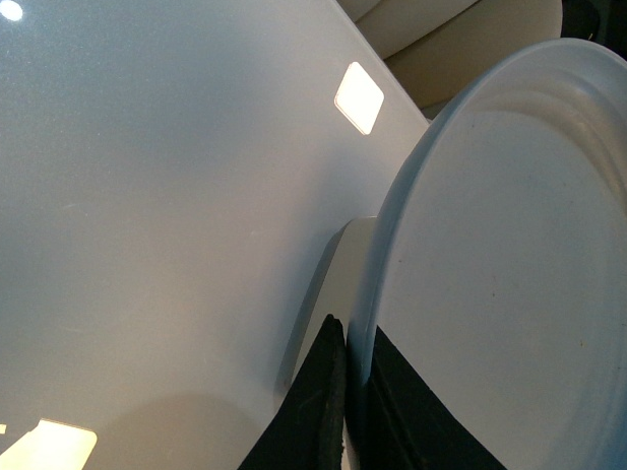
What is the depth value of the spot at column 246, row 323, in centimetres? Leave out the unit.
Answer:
40.6
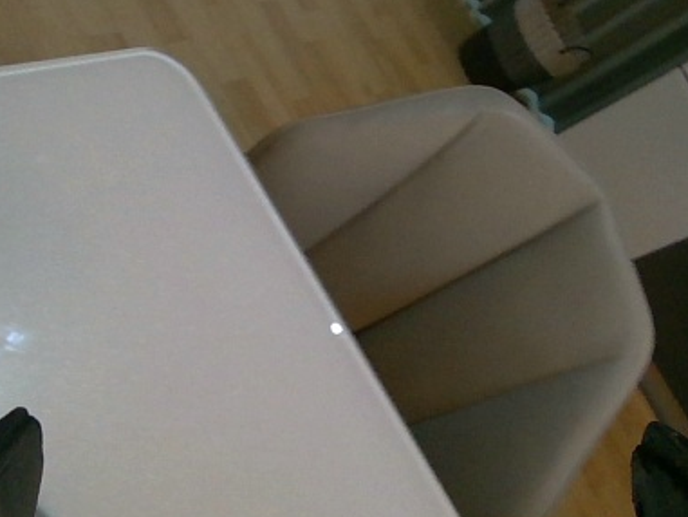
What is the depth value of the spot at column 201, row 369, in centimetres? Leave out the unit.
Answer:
53.0
